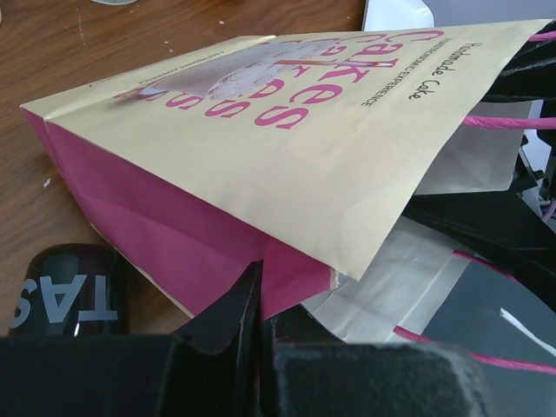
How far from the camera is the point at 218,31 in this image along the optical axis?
0.41 meters

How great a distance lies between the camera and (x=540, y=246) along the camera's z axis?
16.2cm

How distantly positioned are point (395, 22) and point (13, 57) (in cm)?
52.5

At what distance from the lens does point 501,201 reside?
194 millimetres

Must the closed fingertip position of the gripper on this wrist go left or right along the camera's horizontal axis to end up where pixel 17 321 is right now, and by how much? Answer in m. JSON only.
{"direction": "left", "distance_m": 0.160}

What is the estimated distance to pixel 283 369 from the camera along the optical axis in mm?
32

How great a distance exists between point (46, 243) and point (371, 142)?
0.29m

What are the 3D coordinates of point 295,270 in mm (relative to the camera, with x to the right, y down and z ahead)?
(3, 16, 94)

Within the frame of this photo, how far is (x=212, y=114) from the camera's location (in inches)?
6.09

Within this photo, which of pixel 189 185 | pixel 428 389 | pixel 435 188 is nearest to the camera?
pixel 428 389

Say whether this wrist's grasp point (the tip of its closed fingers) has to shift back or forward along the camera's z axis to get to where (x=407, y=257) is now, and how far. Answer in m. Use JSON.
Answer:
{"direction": "forward", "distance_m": 0.069}

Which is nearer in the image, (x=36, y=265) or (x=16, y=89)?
(x=36, y=265)

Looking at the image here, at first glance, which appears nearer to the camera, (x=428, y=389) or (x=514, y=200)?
(x=428, y=389)

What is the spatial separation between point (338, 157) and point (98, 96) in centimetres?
20.1

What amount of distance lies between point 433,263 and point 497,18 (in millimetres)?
609

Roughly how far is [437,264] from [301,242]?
0.16m

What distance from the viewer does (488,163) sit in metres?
0.21

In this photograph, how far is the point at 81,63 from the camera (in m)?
0.33

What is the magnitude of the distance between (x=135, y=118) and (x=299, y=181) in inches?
4.70

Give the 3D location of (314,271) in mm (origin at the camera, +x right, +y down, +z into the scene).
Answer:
(8, 15, 86)

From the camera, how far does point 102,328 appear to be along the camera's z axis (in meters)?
0.22

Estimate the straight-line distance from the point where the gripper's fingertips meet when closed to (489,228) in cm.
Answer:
12.4

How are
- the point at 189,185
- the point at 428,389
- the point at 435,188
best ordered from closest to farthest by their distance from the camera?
the point at 428,389 < the point at 189,185 < the point at 435,188

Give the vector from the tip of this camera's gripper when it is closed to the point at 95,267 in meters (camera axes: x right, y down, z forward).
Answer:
(-0.126, 0.016, 0.093)

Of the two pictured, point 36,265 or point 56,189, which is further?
point 56,189

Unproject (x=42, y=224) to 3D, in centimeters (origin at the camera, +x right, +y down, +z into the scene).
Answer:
(-20.4, 1.1, 28.3)

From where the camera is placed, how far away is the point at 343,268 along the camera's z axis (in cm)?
7.6
